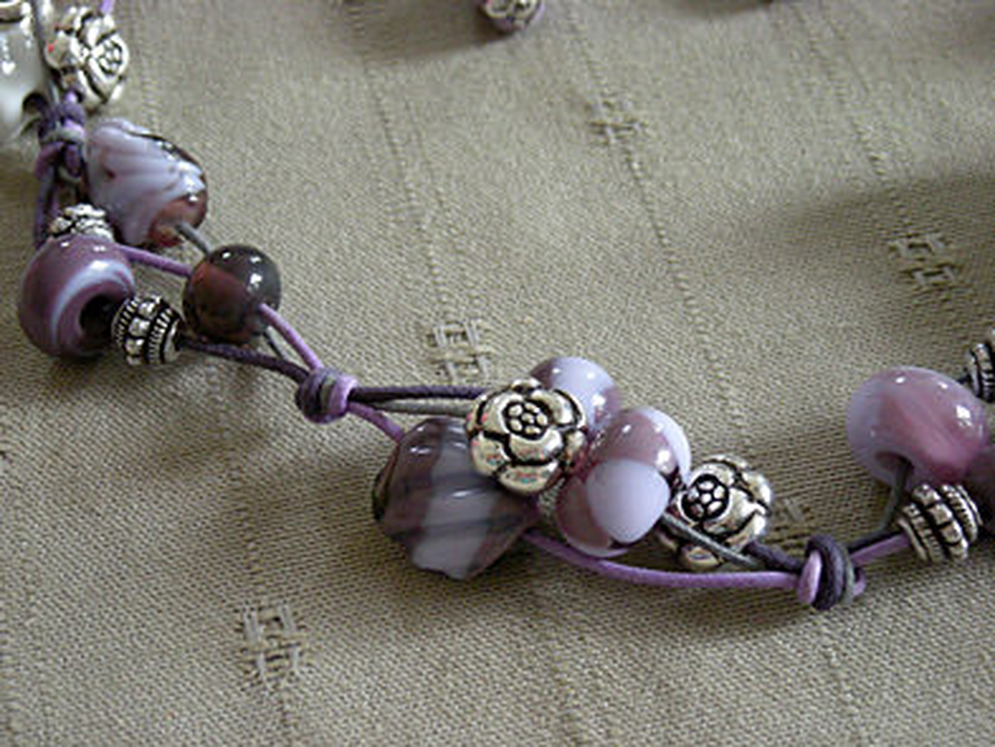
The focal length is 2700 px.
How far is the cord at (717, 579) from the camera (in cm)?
26.3
